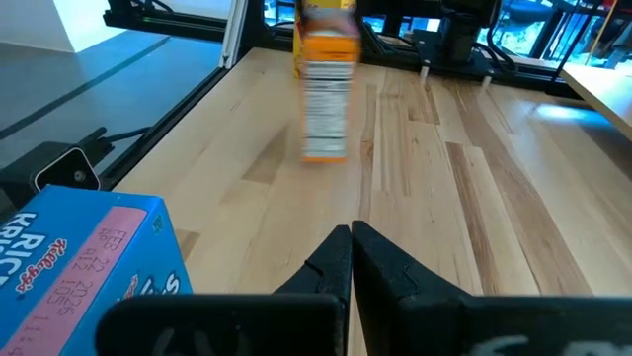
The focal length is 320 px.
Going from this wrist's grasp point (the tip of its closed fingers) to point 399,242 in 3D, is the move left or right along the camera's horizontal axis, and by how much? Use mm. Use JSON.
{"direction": "right", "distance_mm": 54}

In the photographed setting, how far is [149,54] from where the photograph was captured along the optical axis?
101.04 inches

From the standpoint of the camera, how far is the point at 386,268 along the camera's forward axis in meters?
0.070

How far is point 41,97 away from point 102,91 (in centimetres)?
31.3

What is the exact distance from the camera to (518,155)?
0.388m

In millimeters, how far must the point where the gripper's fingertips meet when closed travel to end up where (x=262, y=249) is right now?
153

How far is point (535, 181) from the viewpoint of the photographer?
1.150 feet

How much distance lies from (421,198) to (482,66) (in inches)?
14.26

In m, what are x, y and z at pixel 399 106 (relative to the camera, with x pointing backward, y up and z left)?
(-0.458, 0.103, -0.112)

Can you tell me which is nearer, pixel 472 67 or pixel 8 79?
pixel 472 67

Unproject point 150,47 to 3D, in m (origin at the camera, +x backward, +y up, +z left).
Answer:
(-2.678, 1.101, 1.442)

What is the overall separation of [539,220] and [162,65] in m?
2.707

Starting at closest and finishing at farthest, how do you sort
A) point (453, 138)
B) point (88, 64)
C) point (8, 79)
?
1. point (453, 138)
2. point (8, 79)
3. point (88, 64)

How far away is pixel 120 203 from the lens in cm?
10.9

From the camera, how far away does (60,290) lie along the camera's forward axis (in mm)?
84

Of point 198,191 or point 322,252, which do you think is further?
point 198,191

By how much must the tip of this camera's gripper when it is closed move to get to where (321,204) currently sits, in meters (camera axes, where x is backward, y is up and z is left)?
(-0.182, -0.005, 0.010)

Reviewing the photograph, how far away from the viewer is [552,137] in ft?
1.407

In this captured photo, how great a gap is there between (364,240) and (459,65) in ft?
1.797

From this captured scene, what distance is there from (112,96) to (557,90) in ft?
7.517

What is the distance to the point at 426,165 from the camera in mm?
353

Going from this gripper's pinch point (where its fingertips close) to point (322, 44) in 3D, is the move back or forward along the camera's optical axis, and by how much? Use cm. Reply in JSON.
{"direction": "forward", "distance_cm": 13.0}

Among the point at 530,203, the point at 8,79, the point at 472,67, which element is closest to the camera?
the point at 530,203

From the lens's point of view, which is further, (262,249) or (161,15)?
(161,15)

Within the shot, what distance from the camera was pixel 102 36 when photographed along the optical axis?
8.771 feet

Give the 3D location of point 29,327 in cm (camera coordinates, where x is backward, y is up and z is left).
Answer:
(-7.7, -3.6, 7.1)

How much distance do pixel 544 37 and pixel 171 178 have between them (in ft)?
9.941
